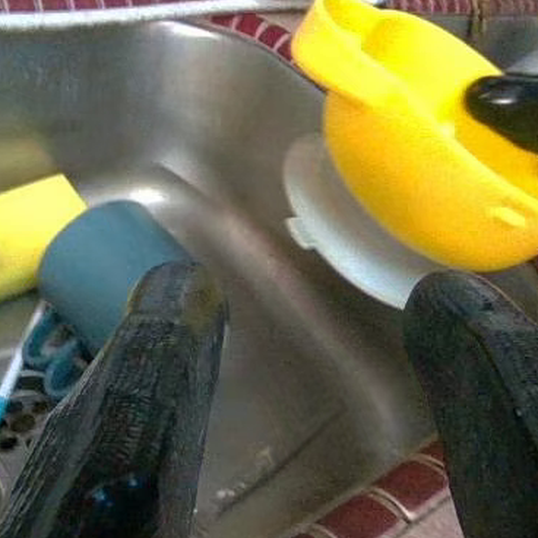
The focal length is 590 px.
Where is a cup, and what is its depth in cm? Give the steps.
Location: (101, 277)
Endpoints: (58, 312), (151, 216)
Span in pixels = √((151 - 58)² + (312 - 216)²) = 134 px
Real span ≈ 7.6 cm
Depth = focal length · real span / span in pixels = 590 · 7.6 / 134 = 33.5 cm
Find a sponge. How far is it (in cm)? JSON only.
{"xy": [5, 231], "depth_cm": 36.0}
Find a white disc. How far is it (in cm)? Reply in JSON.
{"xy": [350, 243], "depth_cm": 23.1}
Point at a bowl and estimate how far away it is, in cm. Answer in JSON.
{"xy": [427, 154], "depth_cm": 19.4}
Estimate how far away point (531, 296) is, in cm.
25.9
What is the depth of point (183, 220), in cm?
44.0
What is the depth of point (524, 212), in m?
0.185
